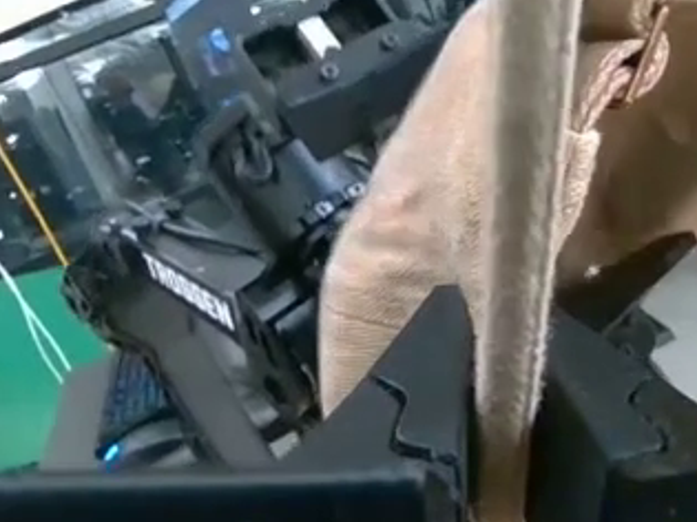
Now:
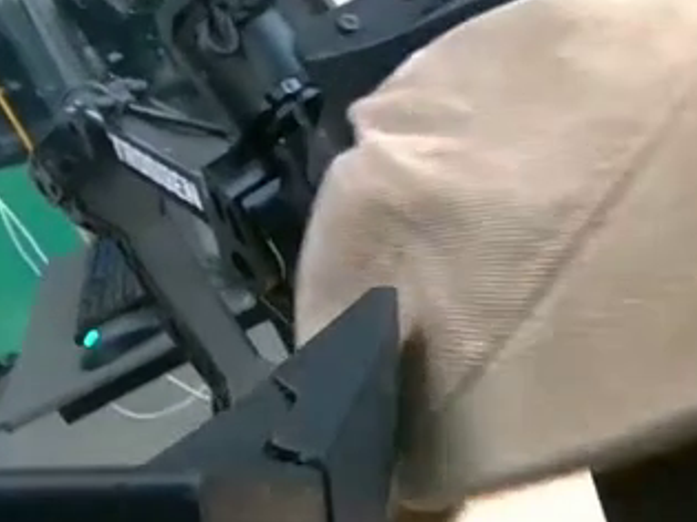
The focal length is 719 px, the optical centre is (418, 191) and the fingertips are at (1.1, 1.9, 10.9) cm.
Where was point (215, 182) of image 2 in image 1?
[248, 305]
